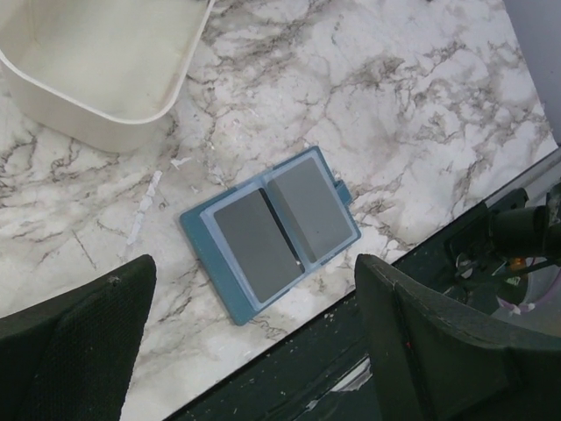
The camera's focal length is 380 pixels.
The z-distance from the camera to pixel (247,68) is 358 mm.
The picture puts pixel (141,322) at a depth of 130 mm.
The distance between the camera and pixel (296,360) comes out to 340 mm.
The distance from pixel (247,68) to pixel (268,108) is 41 mm.
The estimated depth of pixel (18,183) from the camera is 253 mm.
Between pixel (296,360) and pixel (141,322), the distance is 238 mm.
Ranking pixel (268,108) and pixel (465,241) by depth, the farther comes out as pixel (465,241).
